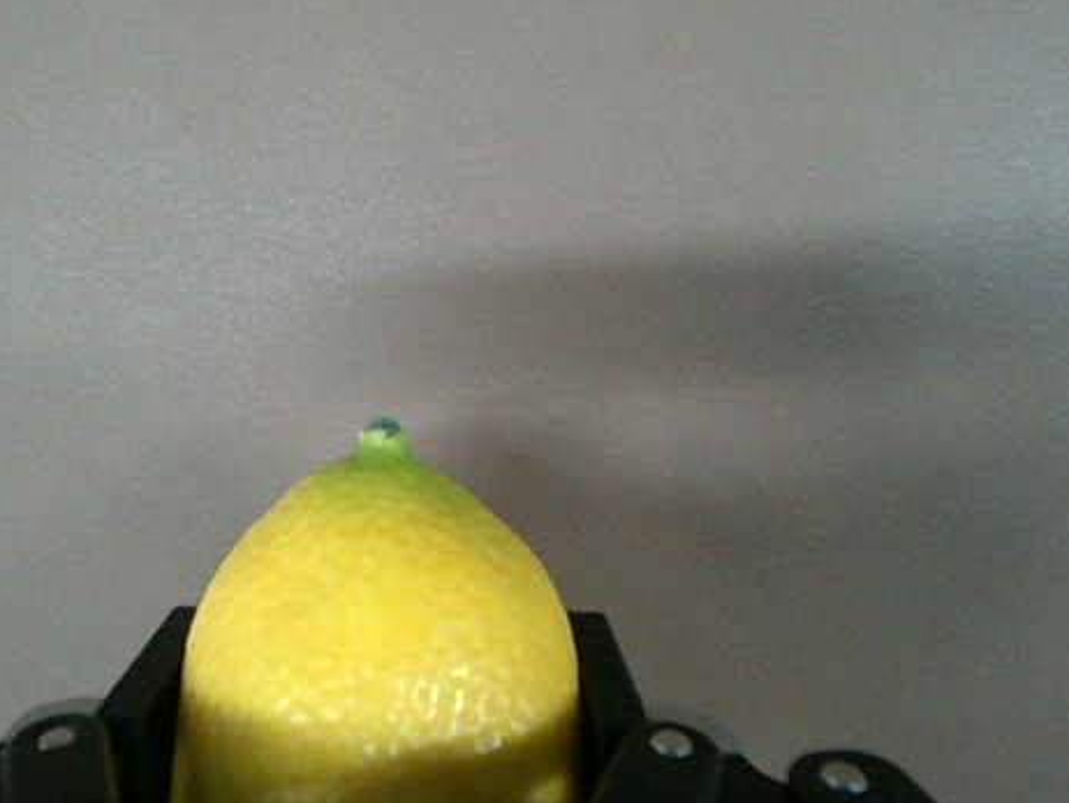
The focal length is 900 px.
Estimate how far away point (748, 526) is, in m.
0.21
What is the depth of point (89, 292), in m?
0.21
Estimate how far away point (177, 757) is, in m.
0.12
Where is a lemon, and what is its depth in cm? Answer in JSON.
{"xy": [378, 727], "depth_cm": 10.5}
